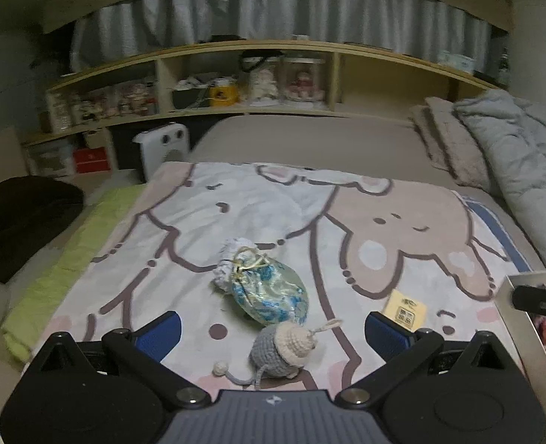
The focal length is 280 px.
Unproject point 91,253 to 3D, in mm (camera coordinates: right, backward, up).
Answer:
(-432, -559, -65)

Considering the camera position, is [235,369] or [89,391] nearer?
[89,391]

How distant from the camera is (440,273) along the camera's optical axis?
367mm

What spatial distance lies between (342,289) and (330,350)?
0.09 m

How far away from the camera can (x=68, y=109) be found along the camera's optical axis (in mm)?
1106

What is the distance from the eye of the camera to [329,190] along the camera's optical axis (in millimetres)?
551

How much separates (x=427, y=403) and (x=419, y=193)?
58.7 centimetres

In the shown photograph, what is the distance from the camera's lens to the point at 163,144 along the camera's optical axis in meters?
0.99

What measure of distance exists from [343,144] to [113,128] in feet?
3.45

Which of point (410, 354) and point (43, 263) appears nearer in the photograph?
point (410, 354)

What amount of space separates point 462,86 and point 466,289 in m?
1.25

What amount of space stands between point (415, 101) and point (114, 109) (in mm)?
1495

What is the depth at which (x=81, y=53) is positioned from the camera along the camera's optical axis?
1127mm

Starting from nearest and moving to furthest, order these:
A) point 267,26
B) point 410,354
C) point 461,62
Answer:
point 410,354 → point 461,62 → point 267,26

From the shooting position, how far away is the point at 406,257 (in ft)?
1.30

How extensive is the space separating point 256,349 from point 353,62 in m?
1.31

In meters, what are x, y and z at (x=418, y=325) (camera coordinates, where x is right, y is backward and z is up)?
(0.167, -0.271, -0.115)

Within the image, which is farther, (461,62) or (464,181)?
(461,62)

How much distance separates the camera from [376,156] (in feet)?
2.52

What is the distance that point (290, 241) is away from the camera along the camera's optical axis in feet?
1.38

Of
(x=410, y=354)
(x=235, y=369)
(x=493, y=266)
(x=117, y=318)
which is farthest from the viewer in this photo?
(x=493, y=266)

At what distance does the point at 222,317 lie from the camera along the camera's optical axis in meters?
0.30

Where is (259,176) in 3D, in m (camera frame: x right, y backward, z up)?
(-0.028, -0.580, 0.097)
